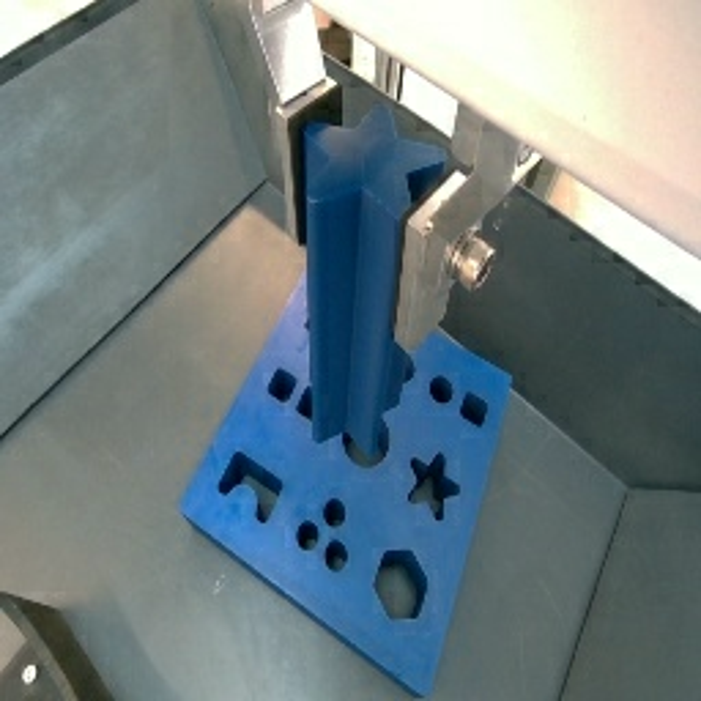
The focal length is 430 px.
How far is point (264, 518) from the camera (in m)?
0.400
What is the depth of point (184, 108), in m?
0.522
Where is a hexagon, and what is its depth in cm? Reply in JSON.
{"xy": [401, 581], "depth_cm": 38.5}
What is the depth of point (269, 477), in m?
0.386
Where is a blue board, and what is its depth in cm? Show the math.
Position in the image: (335, 535)
Edge pixels: (234, 407), (472, 537)
Apparent size = √((472 − 234)² + (537 − 407)²) = 271 px
Physical size ≈ 22.8 cm
Depth = focal length × physical size / apparent size = 430 × 22.8 / 271 = 36.2 cm
